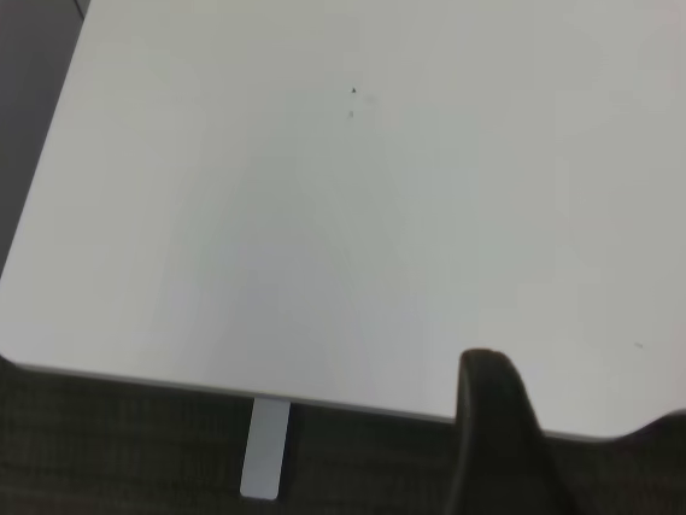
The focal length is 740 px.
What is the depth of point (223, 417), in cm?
139.5
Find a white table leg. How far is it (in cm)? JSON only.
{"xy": [264, 455], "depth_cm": 135.3}
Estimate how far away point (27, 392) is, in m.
1.423
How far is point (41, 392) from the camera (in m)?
1.423
